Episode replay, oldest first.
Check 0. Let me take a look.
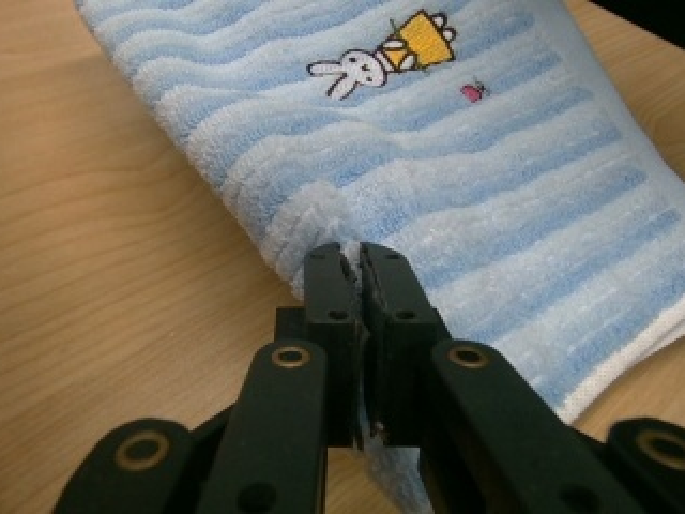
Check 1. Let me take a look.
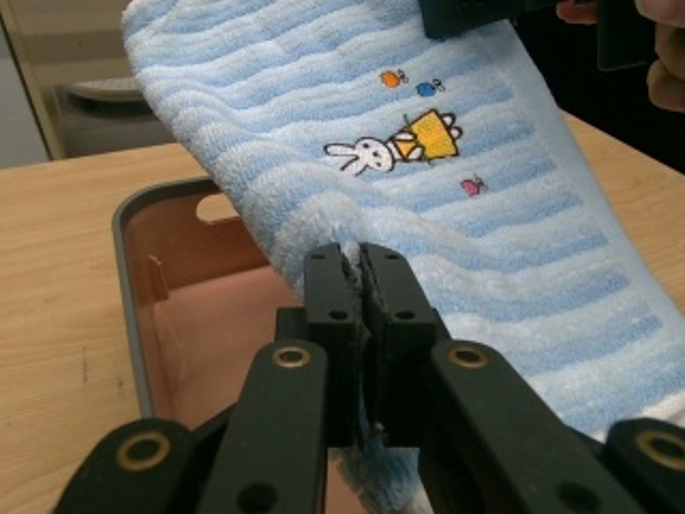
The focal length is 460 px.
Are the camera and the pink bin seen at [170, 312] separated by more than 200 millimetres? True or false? True.
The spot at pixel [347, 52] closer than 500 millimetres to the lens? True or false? True.
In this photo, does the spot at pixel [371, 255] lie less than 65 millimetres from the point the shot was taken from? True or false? False.
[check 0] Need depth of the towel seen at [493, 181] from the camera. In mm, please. 182 millimetres.
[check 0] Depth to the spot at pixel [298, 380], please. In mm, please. 66 millimetres.
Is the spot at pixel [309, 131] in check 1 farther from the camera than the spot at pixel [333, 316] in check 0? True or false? True.
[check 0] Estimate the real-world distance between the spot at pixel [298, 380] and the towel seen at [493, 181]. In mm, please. 140 millimetres.
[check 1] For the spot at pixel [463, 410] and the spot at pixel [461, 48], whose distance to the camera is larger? The spot at pixel [461, 48].
